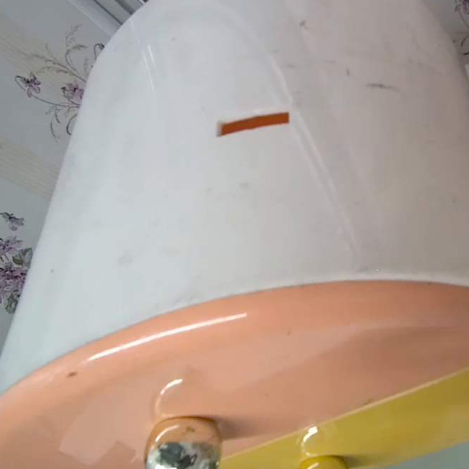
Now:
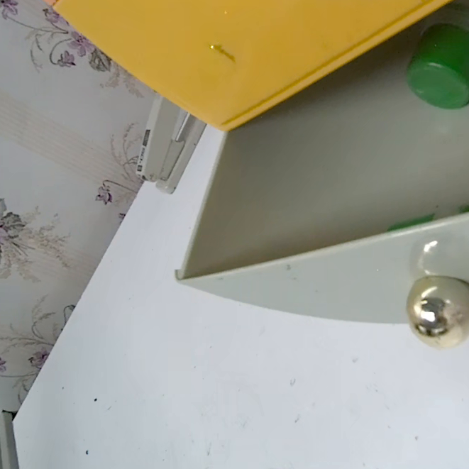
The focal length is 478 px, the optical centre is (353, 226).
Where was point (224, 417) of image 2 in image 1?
out of view
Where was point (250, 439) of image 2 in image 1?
out of view
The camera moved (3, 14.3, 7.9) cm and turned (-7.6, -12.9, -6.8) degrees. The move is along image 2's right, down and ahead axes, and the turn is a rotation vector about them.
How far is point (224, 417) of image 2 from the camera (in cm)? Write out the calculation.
In image 1: out of view, so can't triangulate
Estimated depth ≈ 29.8 cm
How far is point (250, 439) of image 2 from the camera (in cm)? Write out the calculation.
In image 1: out of view, so can't triangulate
Estimated depth ≈ 27.6 cm
